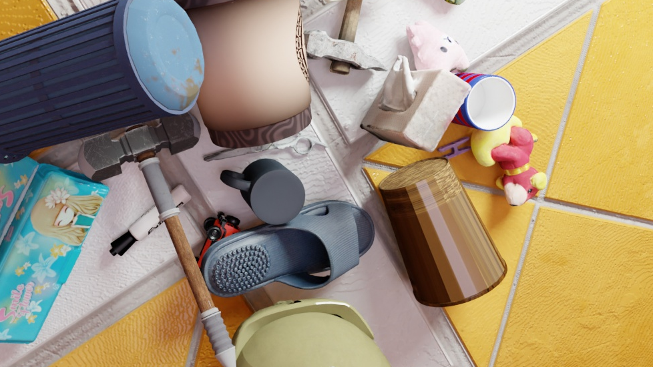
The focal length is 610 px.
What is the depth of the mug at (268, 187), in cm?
79.6
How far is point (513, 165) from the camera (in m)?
0.85
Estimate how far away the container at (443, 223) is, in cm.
83.9
